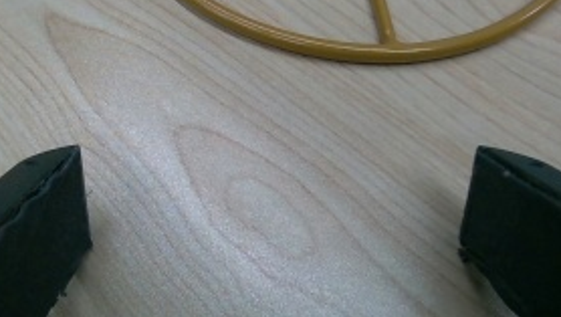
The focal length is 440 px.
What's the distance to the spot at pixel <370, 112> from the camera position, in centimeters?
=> That's 11.7 cm.
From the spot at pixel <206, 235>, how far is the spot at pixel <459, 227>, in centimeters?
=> Approximately 5.8 cm.
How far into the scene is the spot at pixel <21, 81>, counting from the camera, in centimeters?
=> I'd say 11.2 cm.
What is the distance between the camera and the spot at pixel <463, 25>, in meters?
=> Depth: 0.133 m.
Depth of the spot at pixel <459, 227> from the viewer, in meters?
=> Close to 0.106 m.
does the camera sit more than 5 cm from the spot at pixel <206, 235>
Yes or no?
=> yes
